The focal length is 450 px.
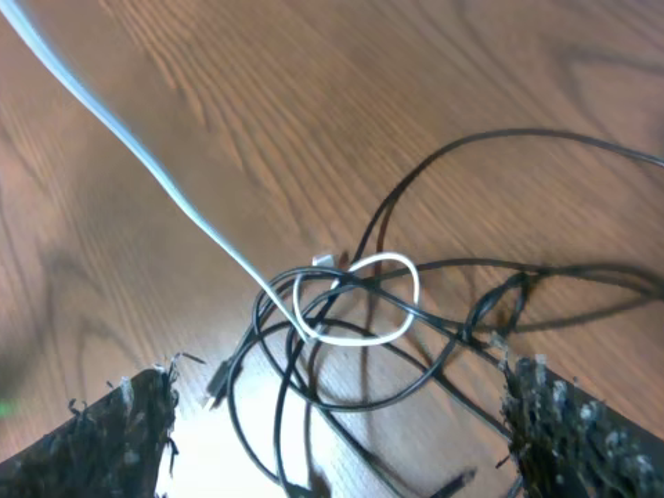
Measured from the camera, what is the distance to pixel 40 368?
17.01 inches

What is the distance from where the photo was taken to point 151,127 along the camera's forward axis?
0.464m

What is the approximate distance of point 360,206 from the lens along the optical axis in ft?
1.205

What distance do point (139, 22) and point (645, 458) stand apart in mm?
598

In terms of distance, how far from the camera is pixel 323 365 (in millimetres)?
345

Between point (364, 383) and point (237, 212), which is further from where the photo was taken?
point (237, 212)

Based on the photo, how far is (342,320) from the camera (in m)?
0.349

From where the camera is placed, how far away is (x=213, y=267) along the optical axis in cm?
39.8

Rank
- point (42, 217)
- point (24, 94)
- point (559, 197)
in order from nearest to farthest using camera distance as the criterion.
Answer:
point (559, 197)
point (42, 217)
point (24, 94)

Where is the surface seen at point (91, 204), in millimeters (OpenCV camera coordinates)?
(-251, -47, 464)

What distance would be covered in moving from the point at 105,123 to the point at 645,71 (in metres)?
0.502

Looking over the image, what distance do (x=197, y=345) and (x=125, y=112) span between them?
10.73 inches

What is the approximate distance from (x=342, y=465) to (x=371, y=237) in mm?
170

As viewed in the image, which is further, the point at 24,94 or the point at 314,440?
the point at 24,94

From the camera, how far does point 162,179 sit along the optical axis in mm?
431

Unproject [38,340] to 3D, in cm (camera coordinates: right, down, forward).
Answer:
(-29.3, 9.2, 44.1)

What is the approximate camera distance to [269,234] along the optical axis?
0.388 m

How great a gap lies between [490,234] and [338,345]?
0.460 feet

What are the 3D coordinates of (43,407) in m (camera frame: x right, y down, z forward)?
(-0.274, 0.150, 0.419)

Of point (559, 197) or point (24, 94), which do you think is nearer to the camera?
point (559, 197)

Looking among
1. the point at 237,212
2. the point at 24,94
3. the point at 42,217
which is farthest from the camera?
the point at 24,94

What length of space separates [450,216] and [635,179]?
126 millimetres

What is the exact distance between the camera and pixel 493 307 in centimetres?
31.6
